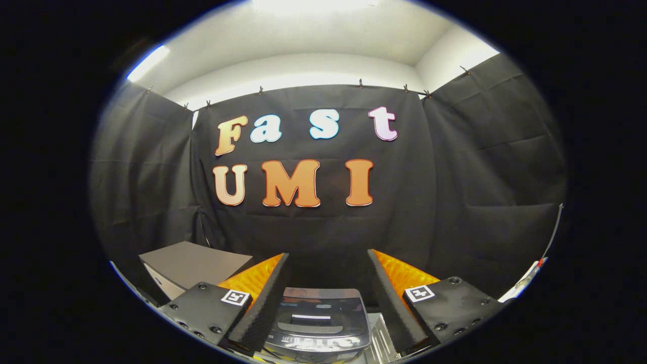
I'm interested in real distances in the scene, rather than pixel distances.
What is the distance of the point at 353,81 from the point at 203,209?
5.644ft

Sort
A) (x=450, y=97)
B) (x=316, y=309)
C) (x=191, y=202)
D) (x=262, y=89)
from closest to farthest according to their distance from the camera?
1. (x=316, y=309)
2. (x=450, y=97)
3. (x=191, y=202)
4. (x=262, y=89)

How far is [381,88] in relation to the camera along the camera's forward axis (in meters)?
1.024

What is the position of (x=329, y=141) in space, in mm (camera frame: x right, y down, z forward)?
(13, -342, 1010)

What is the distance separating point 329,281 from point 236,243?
0.753 meters

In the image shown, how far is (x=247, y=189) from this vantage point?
3.399 ft

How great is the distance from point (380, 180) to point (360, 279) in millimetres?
776

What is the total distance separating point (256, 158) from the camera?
104.1cm

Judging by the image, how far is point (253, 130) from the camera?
1061 millimetres

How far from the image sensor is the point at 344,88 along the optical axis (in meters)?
1.041

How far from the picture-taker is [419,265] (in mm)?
926

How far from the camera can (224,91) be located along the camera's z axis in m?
1.231

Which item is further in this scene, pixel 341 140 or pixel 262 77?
pixel 262 77

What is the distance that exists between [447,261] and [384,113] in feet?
4.097

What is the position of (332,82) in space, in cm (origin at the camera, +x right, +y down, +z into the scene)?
(3.8, -99.3, 108.7)

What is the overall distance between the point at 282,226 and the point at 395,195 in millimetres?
747

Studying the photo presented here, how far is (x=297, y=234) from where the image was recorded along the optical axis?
3.279 feet

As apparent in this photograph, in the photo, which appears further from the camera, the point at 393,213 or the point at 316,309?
the point at 393,213

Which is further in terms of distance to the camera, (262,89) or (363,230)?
(262,89)

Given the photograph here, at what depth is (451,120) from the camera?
0.822m

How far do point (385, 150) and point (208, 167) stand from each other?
133.9cm

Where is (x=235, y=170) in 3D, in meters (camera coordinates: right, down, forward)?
(-0.658, -0.150, 1.047)

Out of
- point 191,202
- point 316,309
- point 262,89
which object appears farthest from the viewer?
point 262,89
